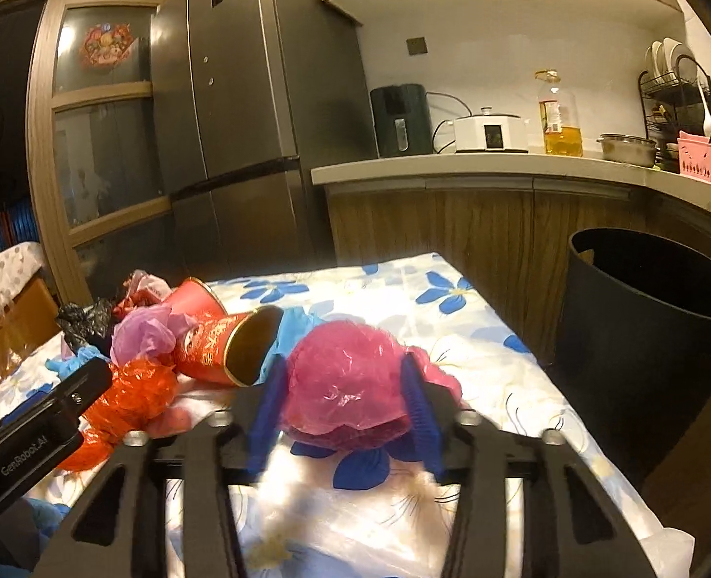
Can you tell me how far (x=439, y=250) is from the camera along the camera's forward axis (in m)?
0.81

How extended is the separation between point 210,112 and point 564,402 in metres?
1.12

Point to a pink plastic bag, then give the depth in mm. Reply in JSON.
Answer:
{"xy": [345, 385], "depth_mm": 106}

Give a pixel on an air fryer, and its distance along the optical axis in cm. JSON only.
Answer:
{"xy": [401, 119], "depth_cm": 95.1}

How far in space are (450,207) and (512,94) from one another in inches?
29.09

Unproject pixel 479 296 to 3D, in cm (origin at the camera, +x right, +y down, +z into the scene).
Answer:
(14.7, 0.9, 33.2)

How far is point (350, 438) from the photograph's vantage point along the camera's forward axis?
0.12m

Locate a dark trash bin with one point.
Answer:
[643,322]

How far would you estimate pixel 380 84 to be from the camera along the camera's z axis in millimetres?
1139

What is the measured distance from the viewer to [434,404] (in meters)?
0.08

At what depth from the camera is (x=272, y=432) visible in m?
0.08

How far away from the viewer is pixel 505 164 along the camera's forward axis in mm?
618

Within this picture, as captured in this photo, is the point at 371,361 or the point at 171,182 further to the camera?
the point at 171,182

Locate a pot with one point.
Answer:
[626, 149]

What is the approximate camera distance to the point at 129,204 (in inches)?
39.24

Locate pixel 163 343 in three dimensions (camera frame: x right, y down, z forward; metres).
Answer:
(-0.131, 0.037, 0.172)

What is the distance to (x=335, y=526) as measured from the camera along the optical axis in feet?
0.36

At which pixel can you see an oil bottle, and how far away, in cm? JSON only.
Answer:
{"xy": [560, 119], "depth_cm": 72.0}

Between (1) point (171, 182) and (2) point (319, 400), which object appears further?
(1) point (171, 182)

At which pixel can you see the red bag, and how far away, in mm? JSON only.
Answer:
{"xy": [128, 403], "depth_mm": 134}

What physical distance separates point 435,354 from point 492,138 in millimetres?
856

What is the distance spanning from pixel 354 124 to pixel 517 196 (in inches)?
28.88

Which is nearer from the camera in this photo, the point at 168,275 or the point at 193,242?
the point at 193,242
